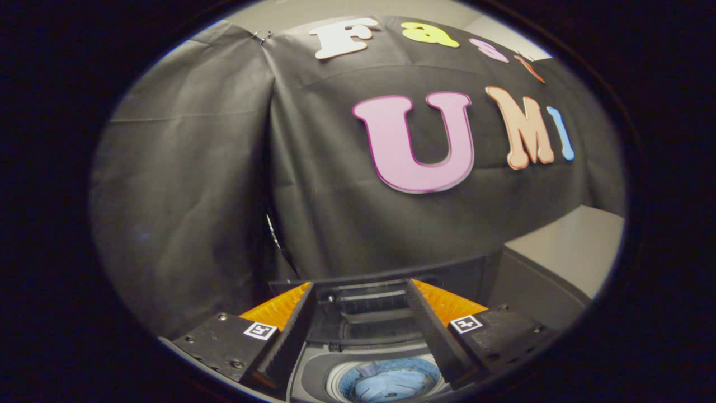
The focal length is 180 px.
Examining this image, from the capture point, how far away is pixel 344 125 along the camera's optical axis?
411 millimetres

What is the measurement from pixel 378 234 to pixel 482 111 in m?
0.48

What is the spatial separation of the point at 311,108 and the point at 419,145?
0.30 metres

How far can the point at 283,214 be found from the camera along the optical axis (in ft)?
1.52

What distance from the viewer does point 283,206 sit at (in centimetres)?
45.6

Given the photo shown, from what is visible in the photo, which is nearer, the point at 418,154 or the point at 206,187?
the point at 206,187

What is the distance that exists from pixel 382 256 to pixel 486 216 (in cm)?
31.0

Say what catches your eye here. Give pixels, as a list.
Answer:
- dark grey slab (532, 296)
- grey top deck (314, 378)
- crumpled light-blue cloth garment (388, 384)

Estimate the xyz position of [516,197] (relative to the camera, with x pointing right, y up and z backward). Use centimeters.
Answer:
(44.1, 3.6, -39.0)

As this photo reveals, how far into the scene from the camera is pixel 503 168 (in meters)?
0.38

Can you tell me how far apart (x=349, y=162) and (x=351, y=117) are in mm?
137

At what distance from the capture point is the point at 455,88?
0.34 metres

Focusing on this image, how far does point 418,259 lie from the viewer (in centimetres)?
45.9

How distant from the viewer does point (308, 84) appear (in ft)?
1.29

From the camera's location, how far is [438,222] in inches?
17.02

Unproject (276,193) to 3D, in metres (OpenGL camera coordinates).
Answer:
(-0.234, 0.046, -0.456)

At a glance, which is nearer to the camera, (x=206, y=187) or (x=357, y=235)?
(x=206, y=187)
